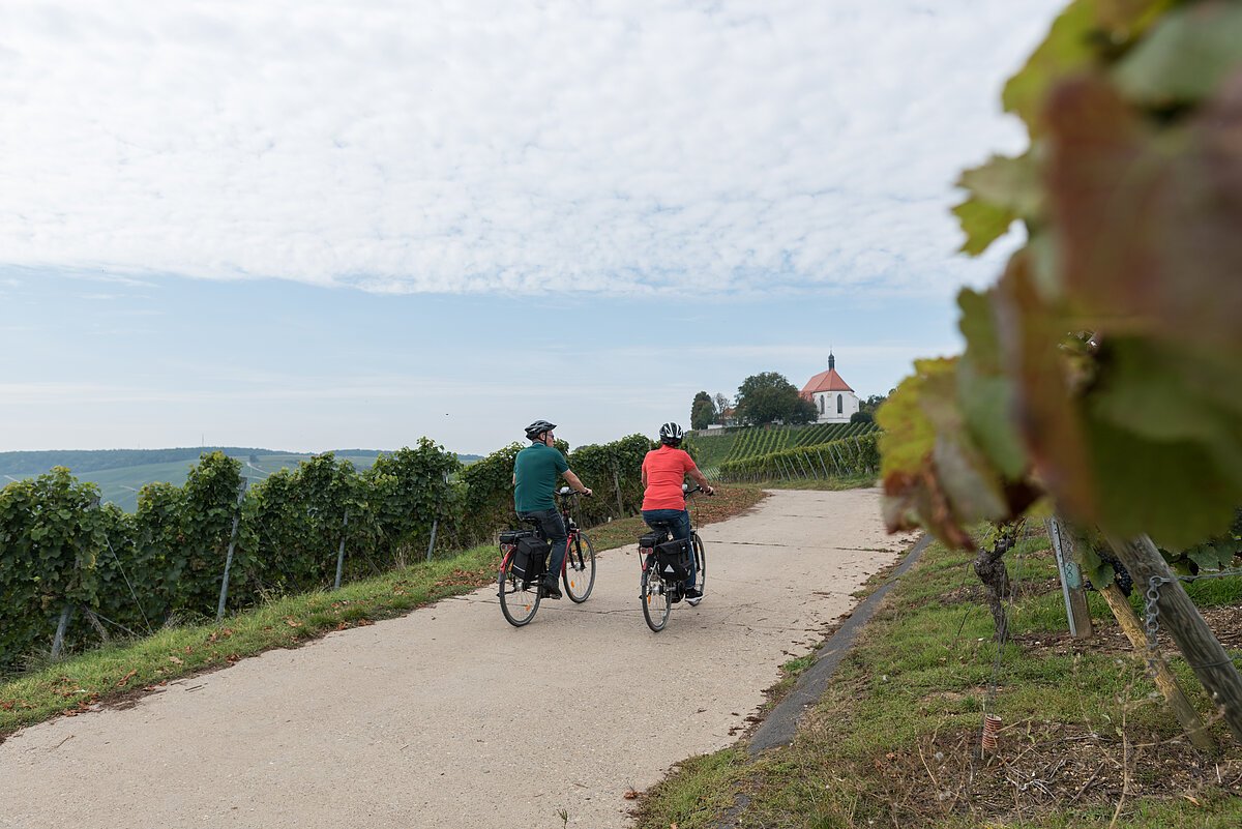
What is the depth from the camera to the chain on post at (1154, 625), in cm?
319.3
